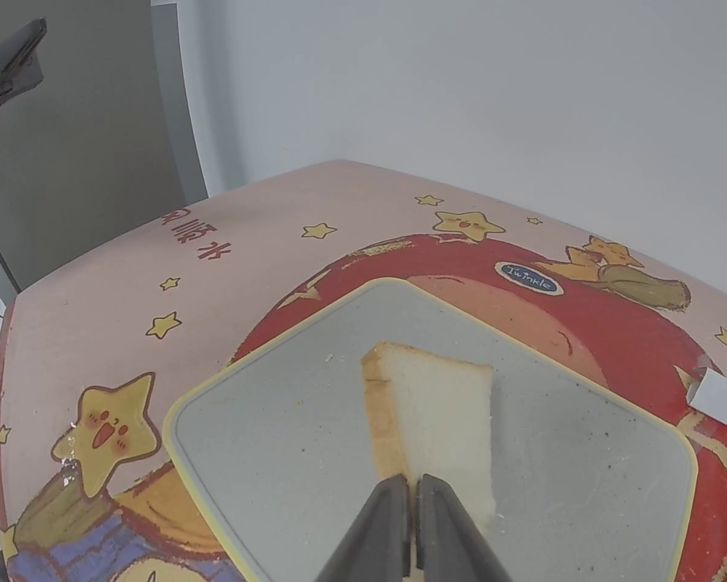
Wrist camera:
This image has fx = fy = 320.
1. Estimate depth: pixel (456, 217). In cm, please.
36.4 centimetres
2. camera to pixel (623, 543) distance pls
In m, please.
0.085 metres
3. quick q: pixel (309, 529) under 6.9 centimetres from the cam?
no
